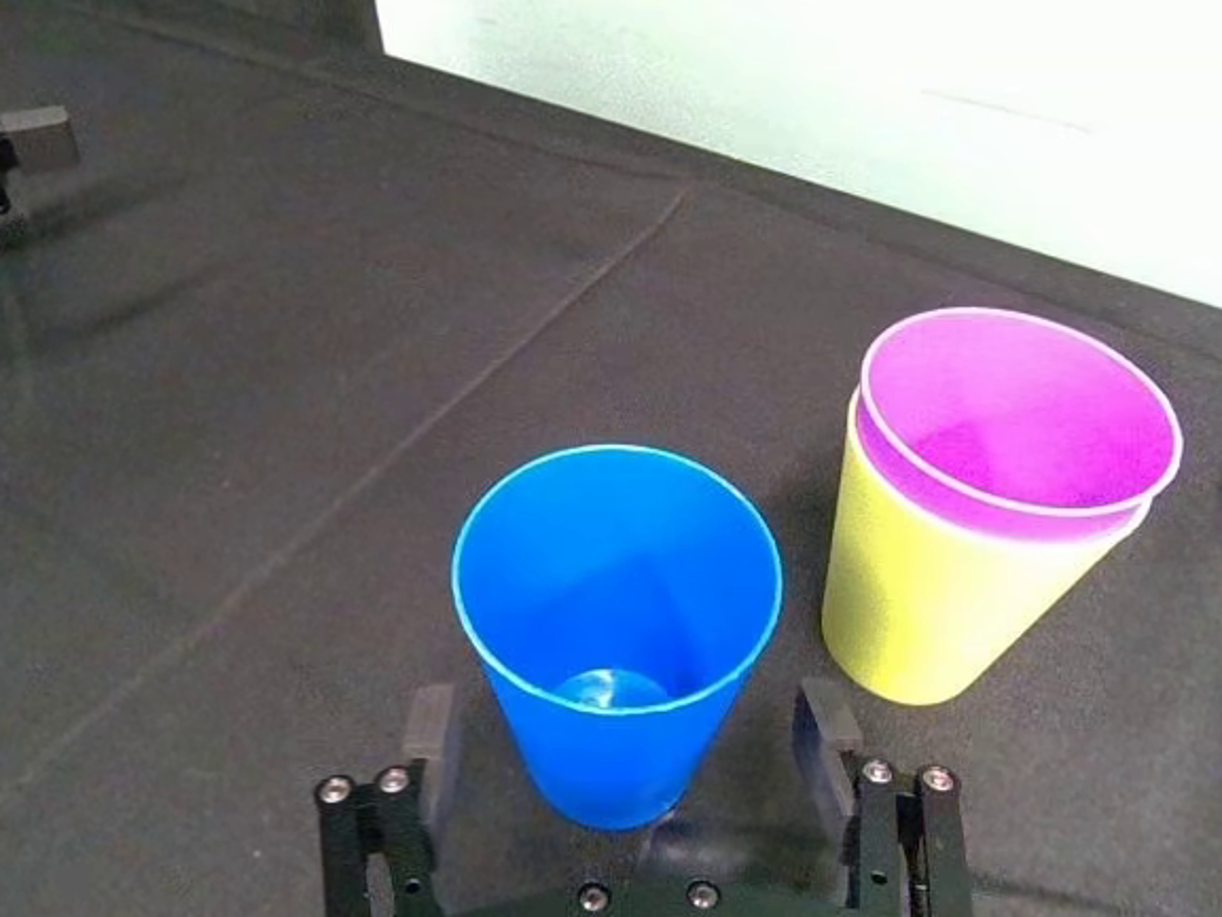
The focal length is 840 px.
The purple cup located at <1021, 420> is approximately 63 millimetres in width.
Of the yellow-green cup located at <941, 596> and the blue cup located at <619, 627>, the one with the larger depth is the blue cup.
